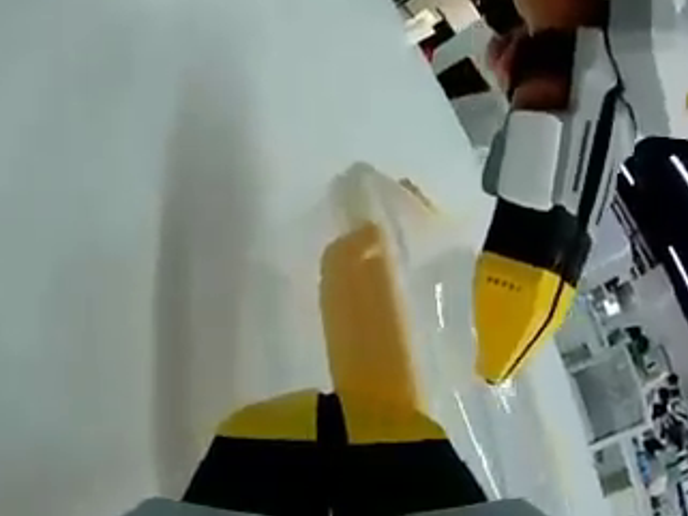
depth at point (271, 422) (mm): 95
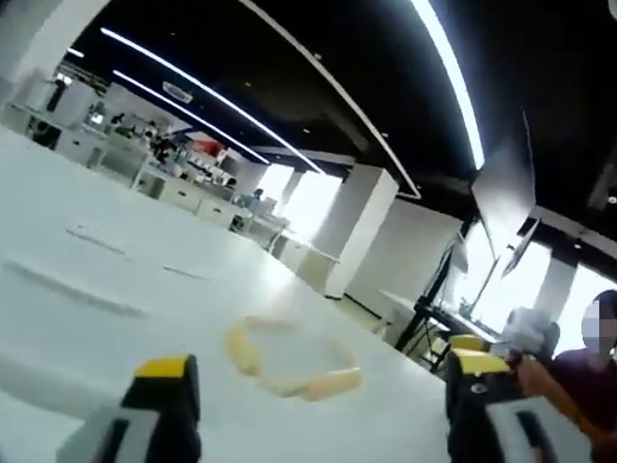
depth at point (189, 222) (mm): 801
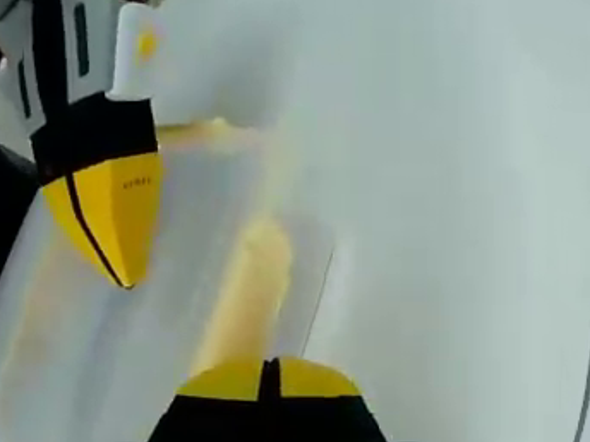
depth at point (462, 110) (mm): 199
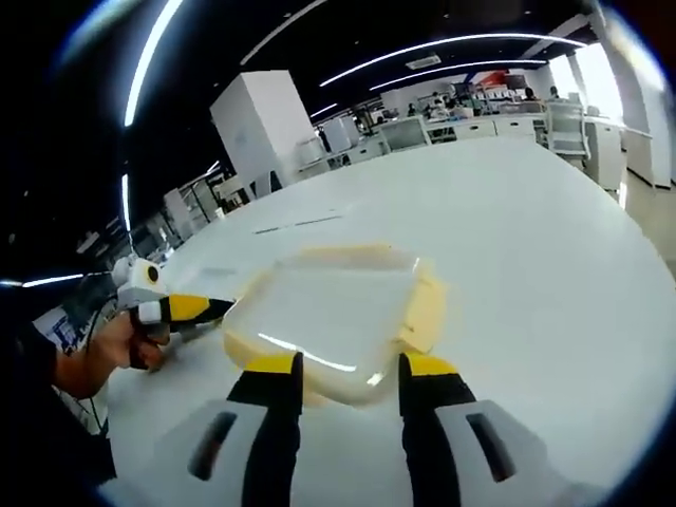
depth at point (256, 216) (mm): 801
